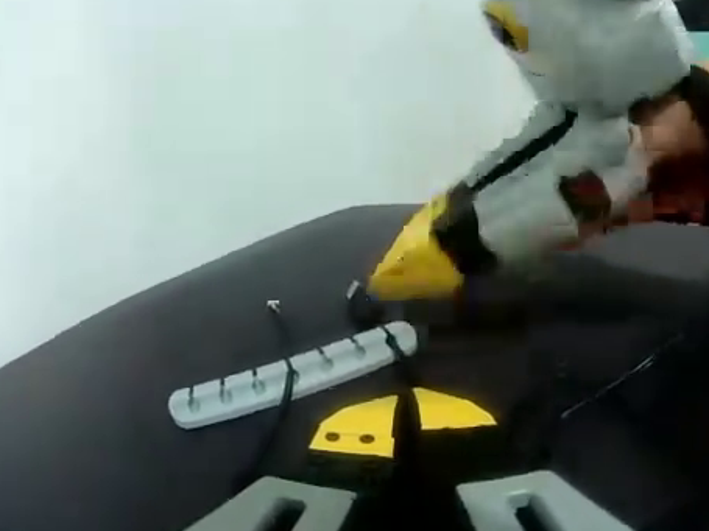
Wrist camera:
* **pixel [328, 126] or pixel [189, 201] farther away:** pixel [328, 126]
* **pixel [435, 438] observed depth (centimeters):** 7.7
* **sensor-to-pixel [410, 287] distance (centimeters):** 15.4
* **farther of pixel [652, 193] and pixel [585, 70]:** pixel [652, 193]
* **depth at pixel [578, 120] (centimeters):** 8.6
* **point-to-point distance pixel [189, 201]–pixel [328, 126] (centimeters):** 22.9
